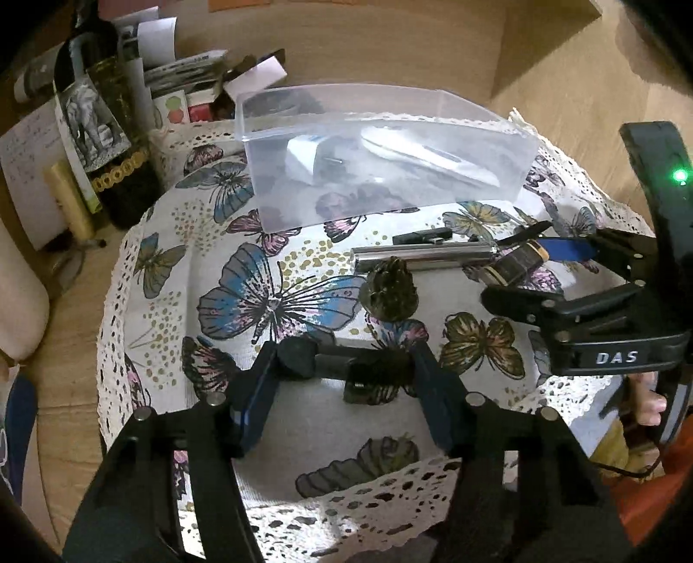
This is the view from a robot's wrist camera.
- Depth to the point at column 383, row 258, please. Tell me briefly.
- Estimated at 6.0 inches.
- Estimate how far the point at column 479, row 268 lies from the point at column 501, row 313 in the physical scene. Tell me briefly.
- approx 1.7 inches
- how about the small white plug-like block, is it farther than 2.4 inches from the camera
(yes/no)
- Yes
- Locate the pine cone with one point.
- column 390, row 290
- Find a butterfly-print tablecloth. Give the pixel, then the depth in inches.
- column 269, row 299, 5.6 inches
